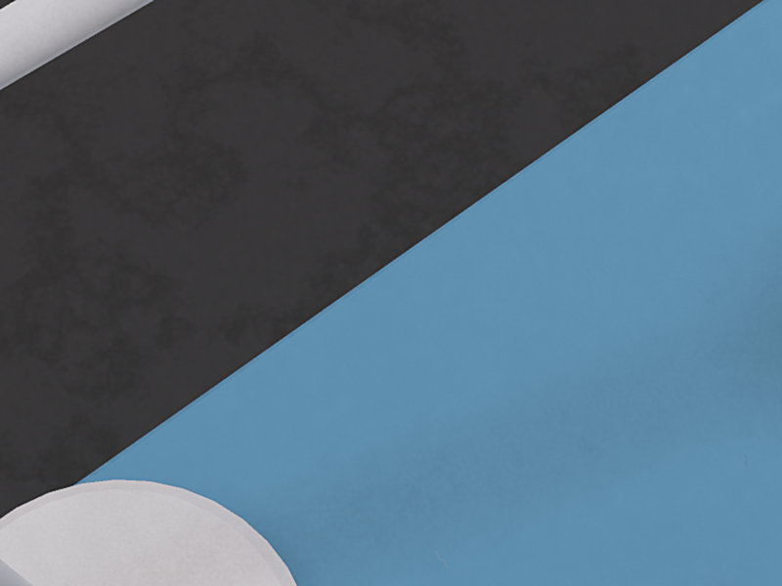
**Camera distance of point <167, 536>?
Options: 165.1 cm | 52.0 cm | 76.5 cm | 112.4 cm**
76.5 cm

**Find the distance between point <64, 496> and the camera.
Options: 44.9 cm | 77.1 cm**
77.1 cm

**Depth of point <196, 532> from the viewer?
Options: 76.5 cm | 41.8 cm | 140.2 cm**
76.5 cm

